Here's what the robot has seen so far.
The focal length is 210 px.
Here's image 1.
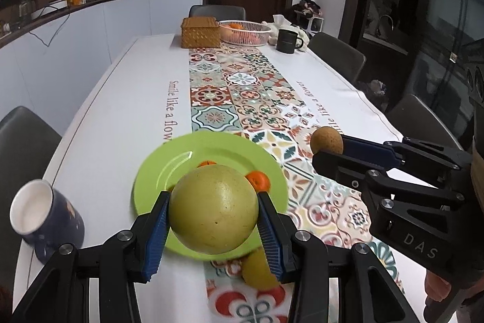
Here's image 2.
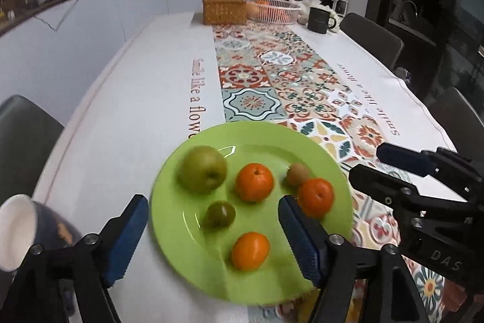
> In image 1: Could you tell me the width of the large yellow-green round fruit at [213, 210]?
4.7 centimetres
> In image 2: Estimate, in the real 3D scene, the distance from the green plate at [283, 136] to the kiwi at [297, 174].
6.8 centimetres
